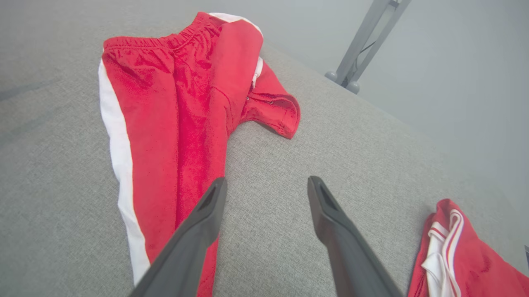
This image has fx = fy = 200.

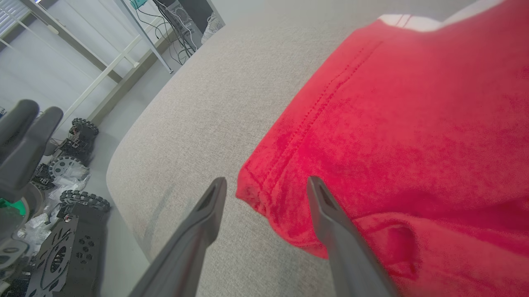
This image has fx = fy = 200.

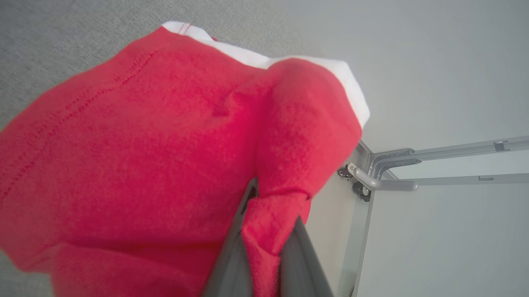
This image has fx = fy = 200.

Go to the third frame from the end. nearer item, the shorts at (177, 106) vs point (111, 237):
point (111, 237)
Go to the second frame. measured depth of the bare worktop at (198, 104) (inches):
11.1
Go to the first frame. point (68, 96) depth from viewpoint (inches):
8.8
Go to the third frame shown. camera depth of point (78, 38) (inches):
5.3
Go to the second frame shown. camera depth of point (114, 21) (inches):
68.1
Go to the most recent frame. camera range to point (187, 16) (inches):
7.3
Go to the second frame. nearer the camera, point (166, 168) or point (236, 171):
point (236, 171)
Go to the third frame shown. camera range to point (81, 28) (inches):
5.3
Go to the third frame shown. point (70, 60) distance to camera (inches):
5.1
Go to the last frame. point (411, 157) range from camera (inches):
26.5
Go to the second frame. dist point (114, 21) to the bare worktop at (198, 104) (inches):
85.0
